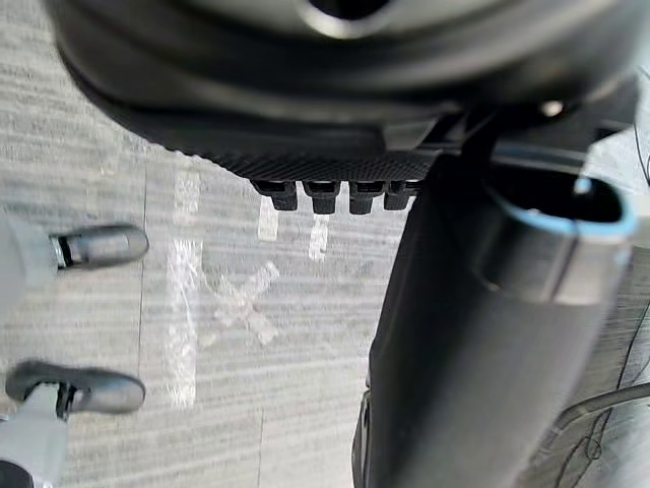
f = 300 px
Give me the depth of the point at (177, 216). In cm, please. 54.5cm
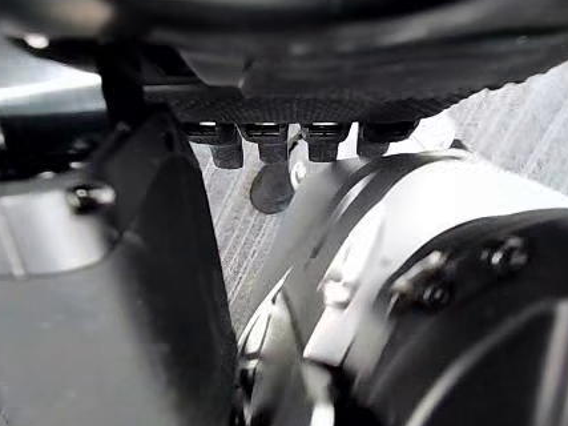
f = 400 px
Give me the depth of the point at (391, 354). In cm, please. 7.9cm
